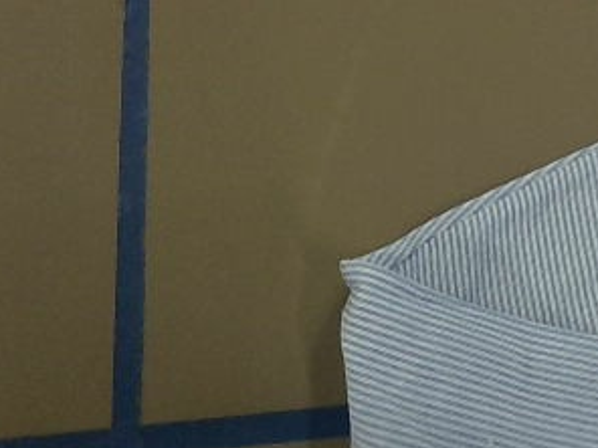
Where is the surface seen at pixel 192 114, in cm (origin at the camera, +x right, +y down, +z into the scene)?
(-3.8, -4.0, 34.9)

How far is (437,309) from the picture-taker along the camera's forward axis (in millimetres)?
294

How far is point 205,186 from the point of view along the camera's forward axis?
0.34 meters

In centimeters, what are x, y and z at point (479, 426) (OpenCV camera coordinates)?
(5.5, 6.2, 28.4)

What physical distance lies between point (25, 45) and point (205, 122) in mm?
78

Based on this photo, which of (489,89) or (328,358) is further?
(489,89)

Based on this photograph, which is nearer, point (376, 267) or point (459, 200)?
point (376, 267)

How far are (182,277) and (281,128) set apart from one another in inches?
2.49

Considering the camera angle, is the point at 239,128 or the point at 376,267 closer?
the point at 376,267

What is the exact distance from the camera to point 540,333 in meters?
0.29

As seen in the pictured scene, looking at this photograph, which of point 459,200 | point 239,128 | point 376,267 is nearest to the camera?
point 376,267

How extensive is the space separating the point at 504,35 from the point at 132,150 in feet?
0.46

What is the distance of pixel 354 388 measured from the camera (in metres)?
0.29

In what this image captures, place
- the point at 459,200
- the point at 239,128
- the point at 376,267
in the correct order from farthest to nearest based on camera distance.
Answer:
the point at 239,128 > the point at 459,200 > the point at 376,267

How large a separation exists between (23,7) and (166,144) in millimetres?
84

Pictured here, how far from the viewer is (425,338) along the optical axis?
0.29 metres

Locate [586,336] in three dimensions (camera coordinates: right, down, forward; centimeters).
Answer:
(9.2, 3.6, 29.3)

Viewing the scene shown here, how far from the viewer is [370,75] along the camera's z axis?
1.124 feet

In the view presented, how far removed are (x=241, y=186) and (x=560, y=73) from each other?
0.400ft

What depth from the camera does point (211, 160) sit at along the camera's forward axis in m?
0.34

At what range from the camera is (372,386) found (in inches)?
11.31

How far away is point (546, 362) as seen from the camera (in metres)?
0.29

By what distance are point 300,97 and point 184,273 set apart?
0.07 meters
